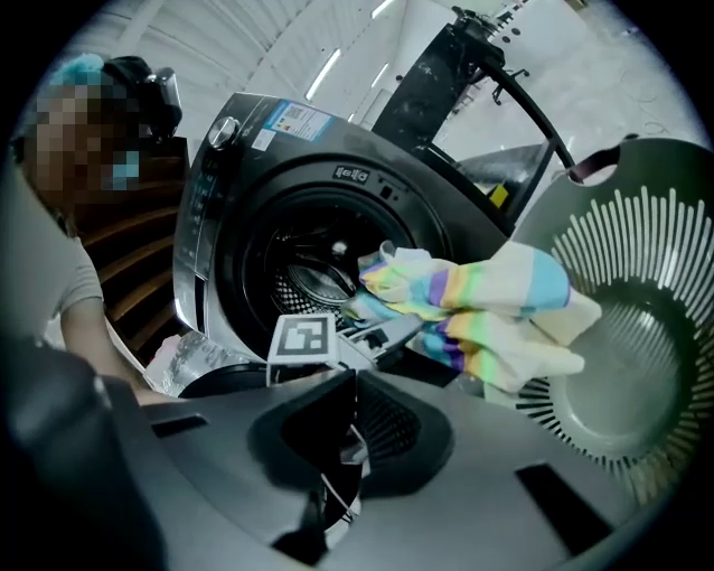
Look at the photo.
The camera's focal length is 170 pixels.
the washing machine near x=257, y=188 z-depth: 24.5 cm
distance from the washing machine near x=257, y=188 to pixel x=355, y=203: 17.2 cm
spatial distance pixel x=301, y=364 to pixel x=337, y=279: 64.2 cm
